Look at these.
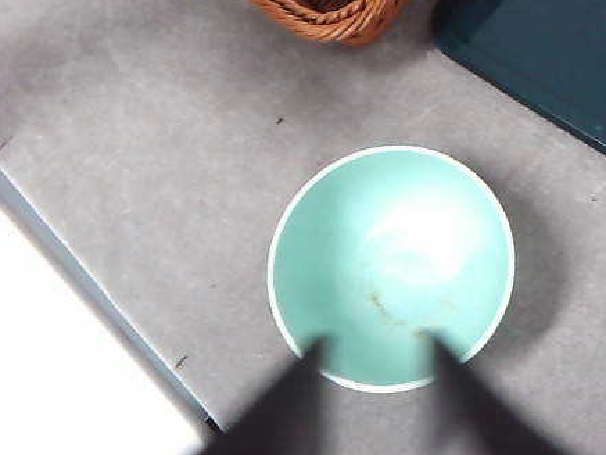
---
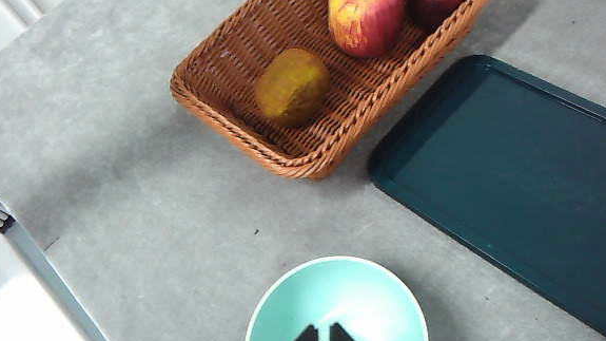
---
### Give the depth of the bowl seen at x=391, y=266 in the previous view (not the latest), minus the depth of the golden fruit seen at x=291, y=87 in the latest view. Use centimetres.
-5.7

